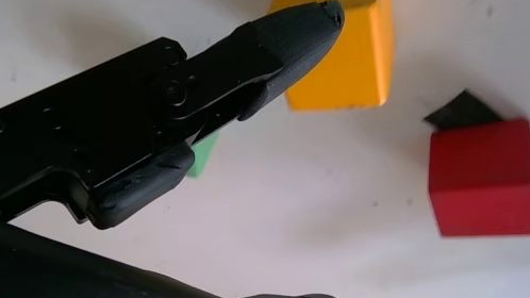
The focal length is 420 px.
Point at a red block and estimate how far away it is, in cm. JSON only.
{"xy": [483, 182], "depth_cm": 21.1}
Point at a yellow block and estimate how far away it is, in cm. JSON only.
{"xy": [353, 78], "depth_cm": 18.3}
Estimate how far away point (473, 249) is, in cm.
32.6
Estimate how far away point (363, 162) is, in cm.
28.8
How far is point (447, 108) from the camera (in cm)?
23.4
